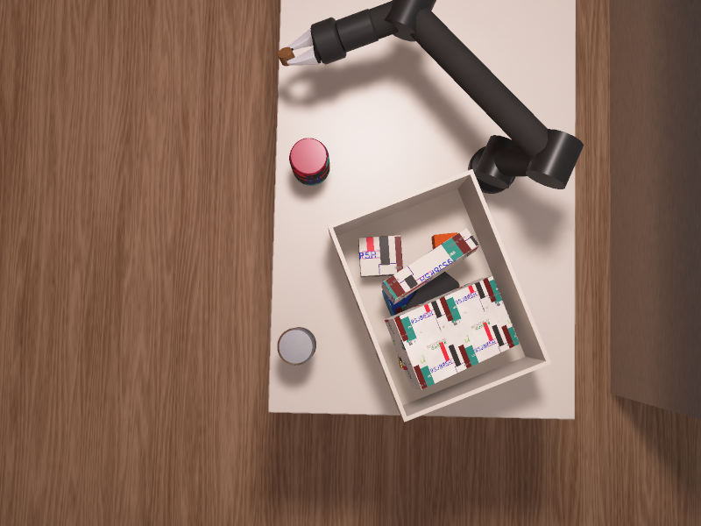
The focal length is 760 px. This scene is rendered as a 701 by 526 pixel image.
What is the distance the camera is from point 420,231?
162.4 centimetres

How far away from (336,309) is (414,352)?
236 mm

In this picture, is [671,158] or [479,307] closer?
[479,307]

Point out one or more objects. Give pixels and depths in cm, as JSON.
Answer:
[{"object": "can", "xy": [296, 345], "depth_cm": 149.9}, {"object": "jar", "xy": [309, 161], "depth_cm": 151.8}]

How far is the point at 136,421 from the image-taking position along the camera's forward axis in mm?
2313

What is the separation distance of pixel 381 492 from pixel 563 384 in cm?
89.6

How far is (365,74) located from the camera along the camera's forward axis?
165.1 cm

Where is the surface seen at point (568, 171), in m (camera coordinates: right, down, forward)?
(0.385, -0.162, 1.344)

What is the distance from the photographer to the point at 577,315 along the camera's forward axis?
2.34 metres

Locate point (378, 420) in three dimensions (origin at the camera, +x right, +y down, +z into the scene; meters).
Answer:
(0.087, 0.479, 2.317)

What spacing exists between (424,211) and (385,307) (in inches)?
8.68

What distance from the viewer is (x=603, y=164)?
2377 millimetres

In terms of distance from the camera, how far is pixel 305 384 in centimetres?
160.3

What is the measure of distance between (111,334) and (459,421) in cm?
109.7

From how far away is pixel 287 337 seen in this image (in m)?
1.50

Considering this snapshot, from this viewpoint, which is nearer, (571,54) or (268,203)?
(571,54)

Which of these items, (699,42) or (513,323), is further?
(699,42)

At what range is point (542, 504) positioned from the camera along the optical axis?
2301 mm
